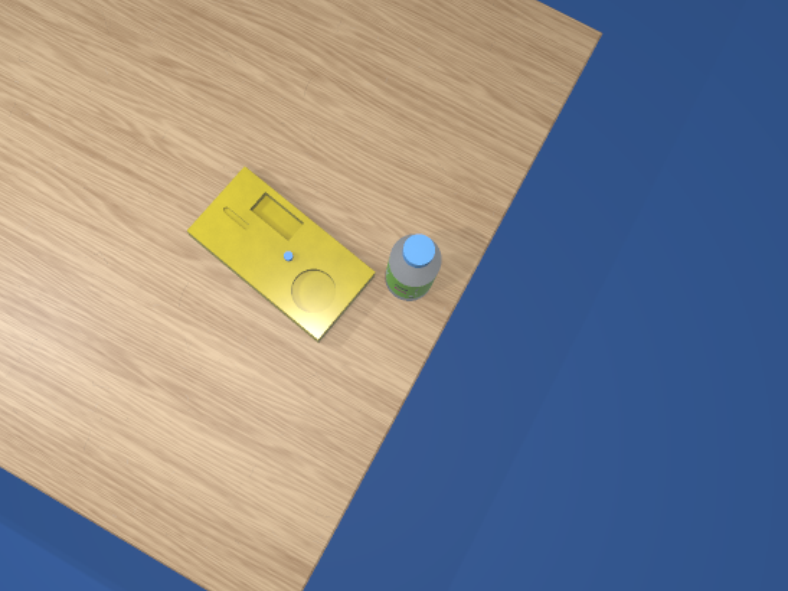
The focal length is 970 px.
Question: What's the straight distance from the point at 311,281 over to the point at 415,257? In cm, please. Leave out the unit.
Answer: 15

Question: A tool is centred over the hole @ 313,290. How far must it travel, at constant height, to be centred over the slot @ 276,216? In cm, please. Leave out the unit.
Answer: 9

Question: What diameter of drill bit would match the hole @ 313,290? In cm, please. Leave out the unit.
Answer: 5

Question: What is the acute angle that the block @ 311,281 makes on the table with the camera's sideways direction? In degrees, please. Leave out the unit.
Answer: 39

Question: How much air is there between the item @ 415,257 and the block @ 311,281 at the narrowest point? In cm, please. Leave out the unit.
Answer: 1

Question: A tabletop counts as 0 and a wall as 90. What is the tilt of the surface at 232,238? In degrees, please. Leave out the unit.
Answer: 0

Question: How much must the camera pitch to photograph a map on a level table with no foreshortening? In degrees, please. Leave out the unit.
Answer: 11

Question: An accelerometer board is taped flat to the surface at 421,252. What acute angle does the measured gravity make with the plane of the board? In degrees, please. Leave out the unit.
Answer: 90

